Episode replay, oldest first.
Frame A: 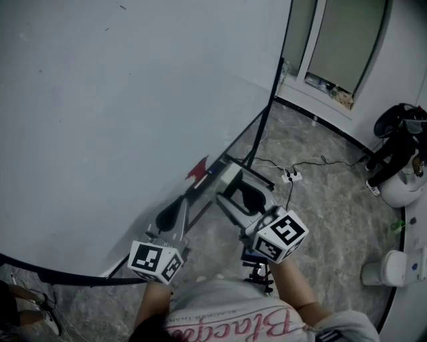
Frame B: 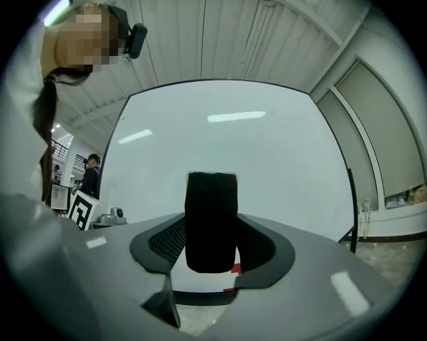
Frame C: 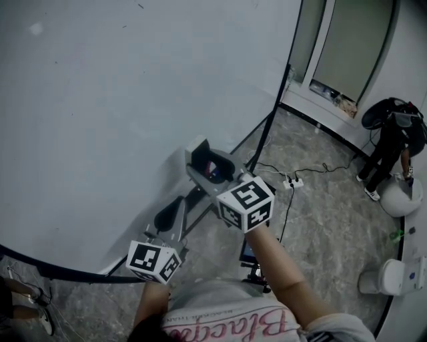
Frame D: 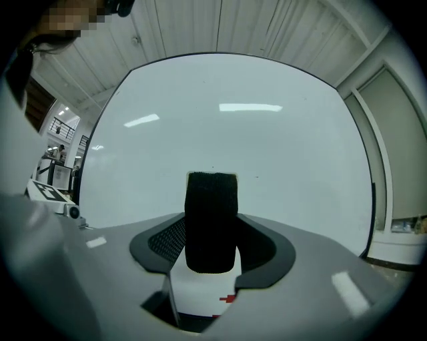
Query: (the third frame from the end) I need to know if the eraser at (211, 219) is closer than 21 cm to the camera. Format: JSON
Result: {"value": true}
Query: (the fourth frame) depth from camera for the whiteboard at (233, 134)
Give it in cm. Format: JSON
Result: {"value_cm": 18.8}
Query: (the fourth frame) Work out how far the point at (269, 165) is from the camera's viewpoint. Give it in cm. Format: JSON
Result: {"value_cm": 17.3}
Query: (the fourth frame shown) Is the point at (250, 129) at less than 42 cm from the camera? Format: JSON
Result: {"value": true}
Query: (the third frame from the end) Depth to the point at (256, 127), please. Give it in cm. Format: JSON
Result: {"value_cm": 32.6}
